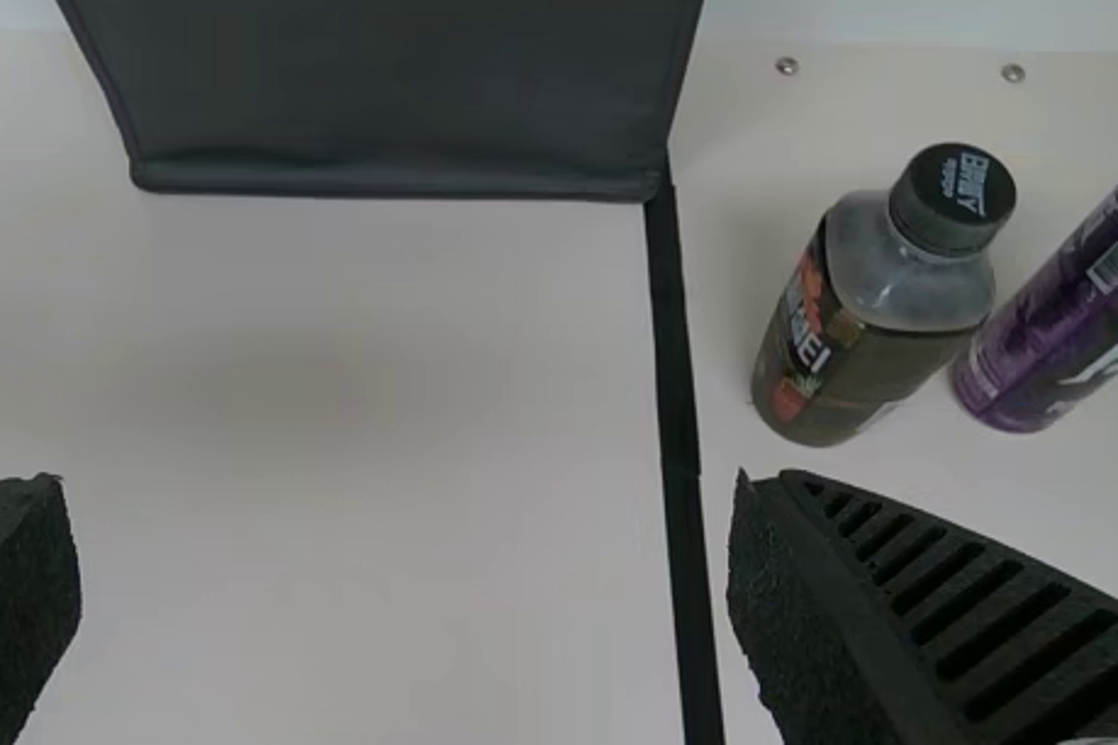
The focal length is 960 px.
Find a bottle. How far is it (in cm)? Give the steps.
Pixel: (890, 293)
Edges: (806, 253), (968, 338)
Span in pixels = sqrt((968 - 806)**2 + (338 - 253)**2) = 183 px
Physical span ~ 7.2 cm
Depth = focal length * physical span / span in pixels = 960 * 7.2 / 183 = 37.8 cm
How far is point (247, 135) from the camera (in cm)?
51.4
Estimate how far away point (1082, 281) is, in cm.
40.0
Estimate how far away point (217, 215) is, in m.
0.537
